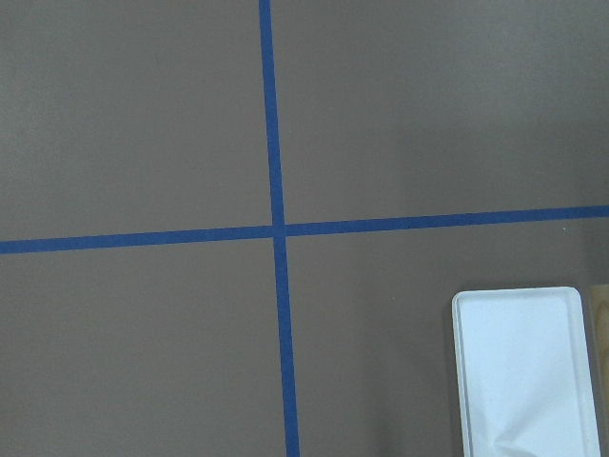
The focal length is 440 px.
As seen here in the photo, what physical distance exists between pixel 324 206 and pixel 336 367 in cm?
12.9

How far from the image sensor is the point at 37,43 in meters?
0.374

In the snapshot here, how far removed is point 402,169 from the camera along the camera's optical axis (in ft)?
1.234

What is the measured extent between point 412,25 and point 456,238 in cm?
19.6

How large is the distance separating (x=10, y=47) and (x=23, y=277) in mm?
196

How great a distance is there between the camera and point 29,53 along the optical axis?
37.2 cm

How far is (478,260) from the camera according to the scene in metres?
0.368

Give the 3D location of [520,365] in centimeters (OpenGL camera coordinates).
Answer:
(17.2, -10.7, -35.3)

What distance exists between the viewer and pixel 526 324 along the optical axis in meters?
0.358

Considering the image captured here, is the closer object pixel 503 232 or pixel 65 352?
pixel 65 352

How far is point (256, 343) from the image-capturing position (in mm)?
347

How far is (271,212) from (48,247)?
0.178 metres

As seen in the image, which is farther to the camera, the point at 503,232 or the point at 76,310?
the point at 503,232

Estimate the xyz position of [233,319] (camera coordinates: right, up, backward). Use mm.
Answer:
(-56, -69, -349)

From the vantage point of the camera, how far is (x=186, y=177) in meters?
0.364

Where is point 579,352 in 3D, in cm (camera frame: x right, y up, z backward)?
(22.2, -9.8, -35.7)

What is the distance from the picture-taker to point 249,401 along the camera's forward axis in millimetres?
340

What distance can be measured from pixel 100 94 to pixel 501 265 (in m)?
0.364

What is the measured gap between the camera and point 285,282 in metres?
0.356

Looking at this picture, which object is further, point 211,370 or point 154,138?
point 154,138

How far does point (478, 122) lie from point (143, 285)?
31.3 cm
